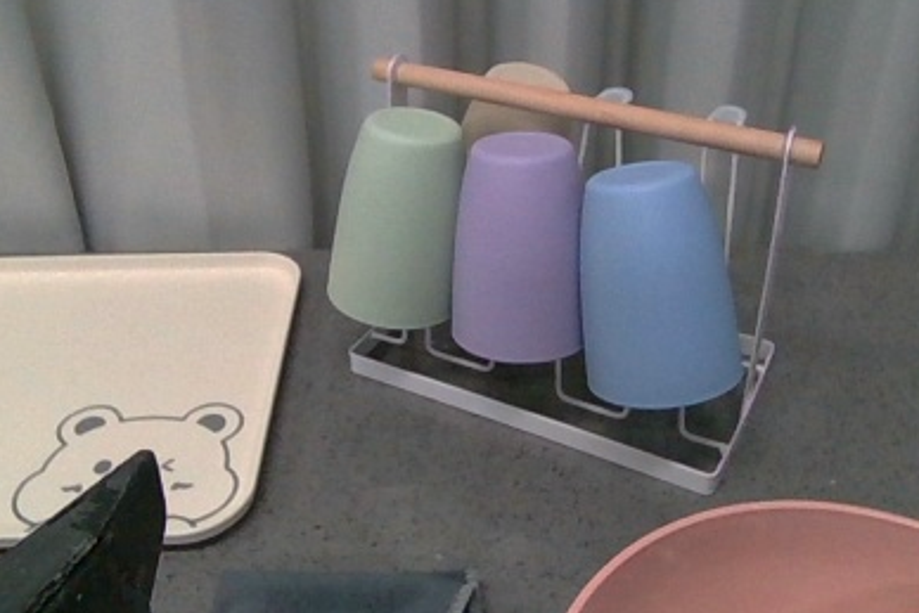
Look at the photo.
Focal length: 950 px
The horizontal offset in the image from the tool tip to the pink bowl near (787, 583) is 11.5 cm right.
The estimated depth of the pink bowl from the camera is 34.8 cm.
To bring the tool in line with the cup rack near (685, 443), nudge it right.
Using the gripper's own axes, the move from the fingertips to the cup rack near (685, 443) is 11.6 cm right, 26.8 cm down and 31.6 cm forward.
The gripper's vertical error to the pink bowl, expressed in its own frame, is 20.7 cm down.
